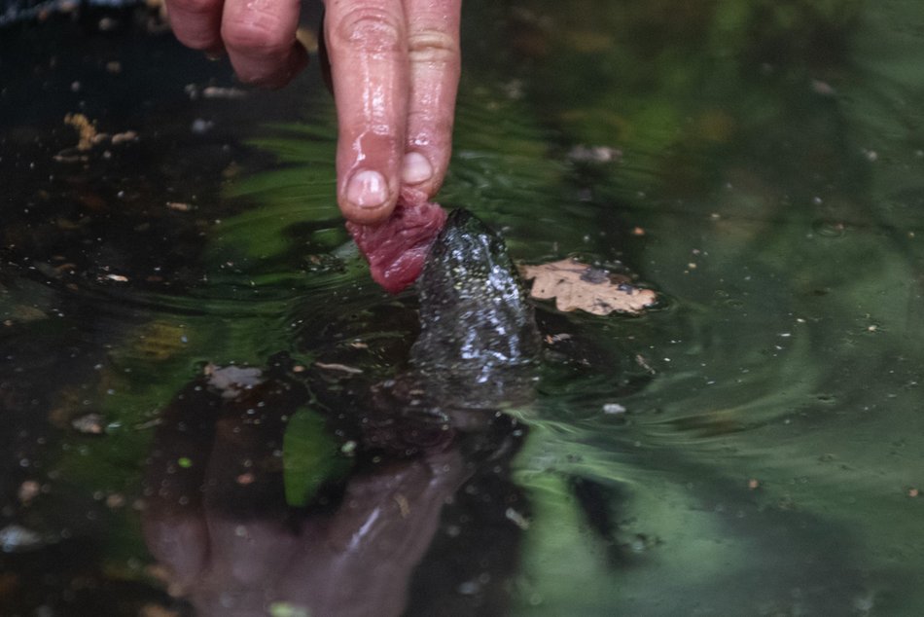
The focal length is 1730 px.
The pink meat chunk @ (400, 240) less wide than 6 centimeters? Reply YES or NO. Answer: YES.
